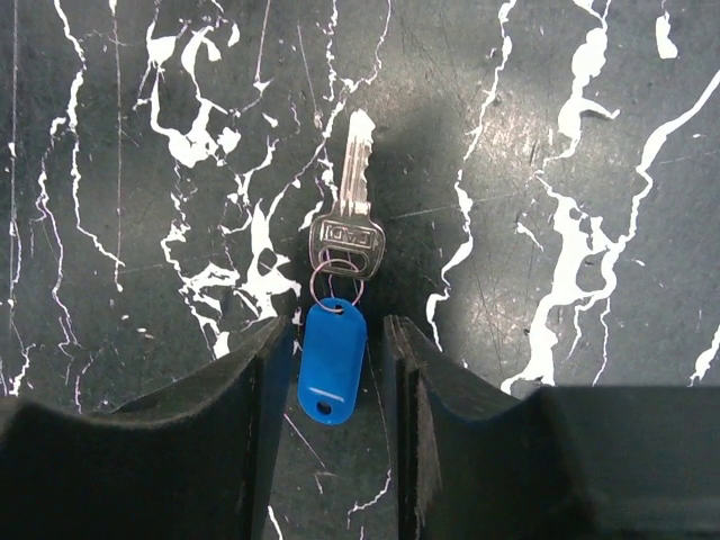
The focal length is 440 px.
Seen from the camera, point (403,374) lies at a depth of 10 cm.
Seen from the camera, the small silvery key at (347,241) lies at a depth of 15 cm.
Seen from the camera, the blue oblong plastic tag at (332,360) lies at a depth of 15 cm.
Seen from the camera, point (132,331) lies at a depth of 17 cm.
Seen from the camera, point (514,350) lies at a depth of 15 cm.
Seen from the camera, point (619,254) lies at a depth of 14 cm.
